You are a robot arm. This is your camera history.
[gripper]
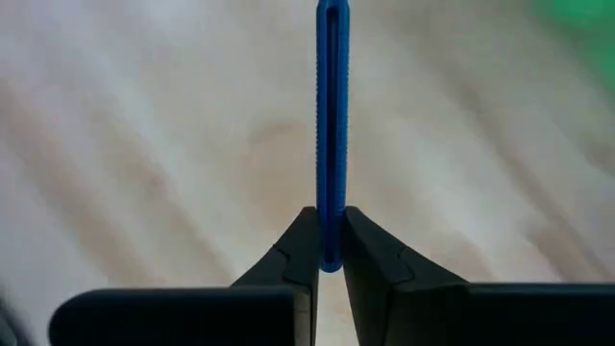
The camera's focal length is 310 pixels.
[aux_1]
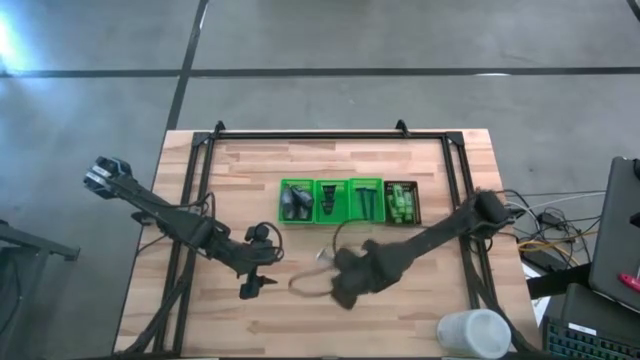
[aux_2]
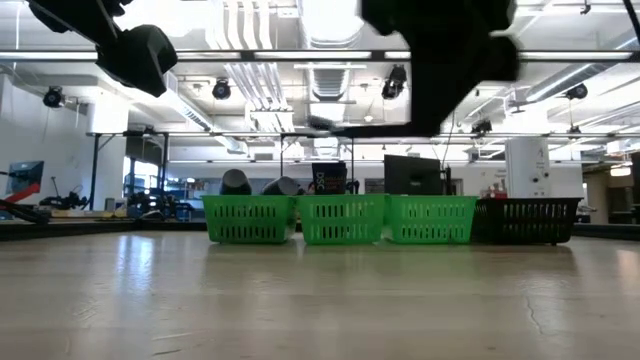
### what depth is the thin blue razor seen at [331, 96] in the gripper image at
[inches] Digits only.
3.5

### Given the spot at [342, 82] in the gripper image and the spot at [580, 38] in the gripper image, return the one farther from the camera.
spot at [580, 38] in the gripper image

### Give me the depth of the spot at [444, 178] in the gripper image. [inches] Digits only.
7.4

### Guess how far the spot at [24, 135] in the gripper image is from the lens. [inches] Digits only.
7.9

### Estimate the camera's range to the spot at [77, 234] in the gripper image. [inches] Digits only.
7.9

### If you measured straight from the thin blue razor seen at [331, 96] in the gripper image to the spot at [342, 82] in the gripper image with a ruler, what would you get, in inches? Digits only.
0.2

